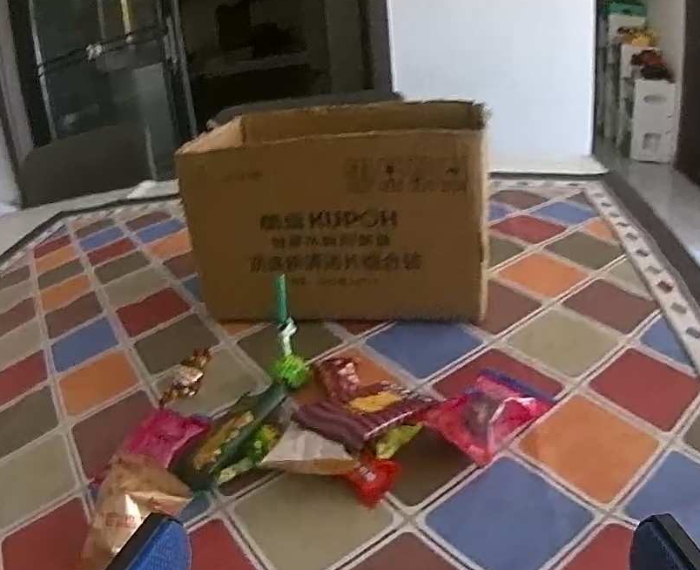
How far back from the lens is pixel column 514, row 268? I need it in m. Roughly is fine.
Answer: The camera is 0.48 m from pixel column 514, row 268.
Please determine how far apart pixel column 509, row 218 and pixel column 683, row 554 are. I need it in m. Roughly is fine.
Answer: 0.54 m or so.
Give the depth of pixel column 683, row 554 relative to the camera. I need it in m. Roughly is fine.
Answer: I'd say 0.07 m.
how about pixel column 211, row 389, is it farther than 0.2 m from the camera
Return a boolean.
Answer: True
